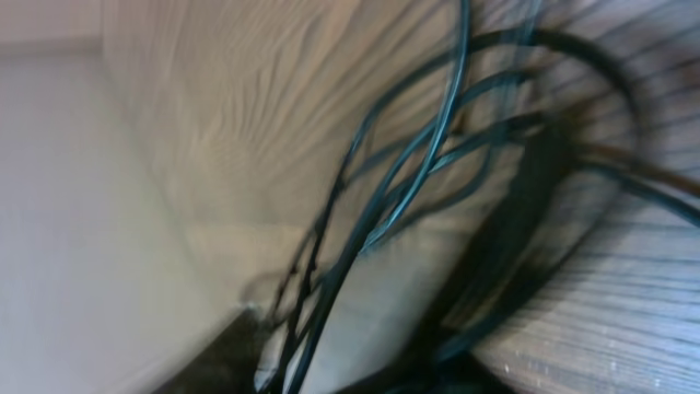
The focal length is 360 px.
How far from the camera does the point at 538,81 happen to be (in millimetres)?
119

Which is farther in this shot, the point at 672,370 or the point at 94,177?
the point at 94,177

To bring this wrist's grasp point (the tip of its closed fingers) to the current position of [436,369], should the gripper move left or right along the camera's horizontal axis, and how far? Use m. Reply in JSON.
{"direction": "right", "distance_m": 0.021}

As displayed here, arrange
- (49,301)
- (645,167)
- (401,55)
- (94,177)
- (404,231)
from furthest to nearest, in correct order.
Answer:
(94,177) → (49,301) → (404,231) → (401,55) → (645,167)

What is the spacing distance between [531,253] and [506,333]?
0.051m

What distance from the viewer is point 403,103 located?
0.548 ft

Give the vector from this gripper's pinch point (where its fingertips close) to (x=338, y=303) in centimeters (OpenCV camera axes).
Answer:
(-0.7, 5.7, 20.5)

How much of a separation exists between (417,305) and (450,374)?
0.150 metres

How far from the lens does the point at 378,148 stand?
19.1 cm

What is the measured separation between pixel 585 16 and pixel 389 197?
119 mm

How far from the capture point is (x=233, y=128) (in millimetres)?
331

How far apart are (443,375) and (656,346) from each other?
0.099 metres

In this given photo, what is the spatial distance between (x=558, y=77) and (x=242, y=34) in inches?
8.49

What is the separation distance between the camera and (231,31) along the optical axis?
266 mm

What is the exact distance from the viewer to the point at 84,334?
2.083 feet

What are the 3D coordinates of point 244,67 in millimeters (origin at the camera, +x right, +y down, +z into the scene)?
(-79, -98, 271)

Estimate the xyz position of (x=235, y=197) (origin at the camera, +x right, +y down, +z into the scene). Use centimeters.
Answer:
(-12.5, 0.3, 39.8)

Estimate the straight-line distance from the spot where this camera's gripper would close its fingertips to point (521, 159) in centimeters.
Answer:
9.1

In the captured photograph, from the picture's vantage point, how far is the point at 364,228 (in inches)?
9.01

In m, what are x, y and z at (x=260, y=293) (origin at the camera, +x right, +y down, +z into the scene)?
(-0.114, 0.130, 0.468)

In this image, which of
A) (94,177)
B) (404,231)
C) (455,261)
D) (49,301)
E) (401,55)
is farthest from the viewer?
(94,177)

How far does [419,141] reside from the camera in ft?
0.552

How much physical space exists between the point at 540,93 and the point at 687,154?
0.141 feet

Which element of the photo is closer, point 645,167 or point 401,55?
point 645,167

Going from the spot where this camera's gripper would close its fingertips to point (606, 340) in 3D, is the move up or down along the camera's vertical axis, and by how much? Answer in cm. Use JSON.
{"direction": "down", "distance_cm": 2.1}

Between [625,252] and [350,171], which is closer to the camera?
[625,252]

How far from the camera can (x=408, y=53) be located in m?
0.154
